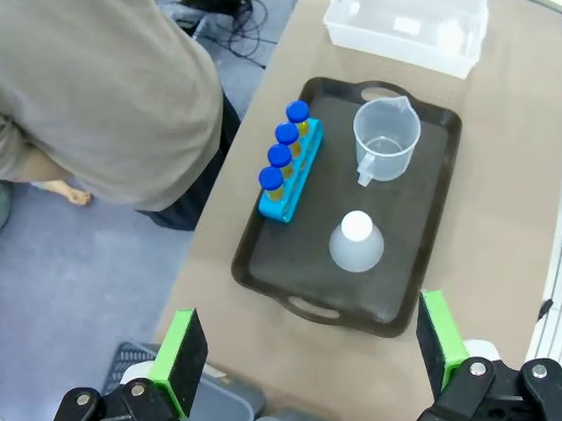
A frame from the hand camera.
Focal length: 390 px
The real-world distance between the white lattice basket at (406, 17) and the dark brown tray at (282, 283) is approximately 58.3 cm.
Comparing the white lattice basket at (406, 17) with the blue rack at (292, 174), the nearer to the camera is the blue rack.
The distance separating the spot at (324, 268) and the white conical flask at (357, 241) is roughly 14.5 cm.
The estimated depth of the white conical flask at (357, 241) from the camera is 48.0 cm.
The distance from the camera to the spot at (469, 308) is 55.5 cm.
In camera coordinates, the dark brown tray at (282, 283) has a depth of 61.8 cm.
